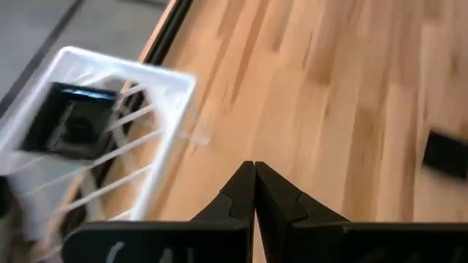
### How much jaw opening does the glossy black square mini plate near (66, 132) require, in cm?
5.6

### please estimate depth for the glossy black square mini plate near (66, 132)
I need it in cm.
18.3

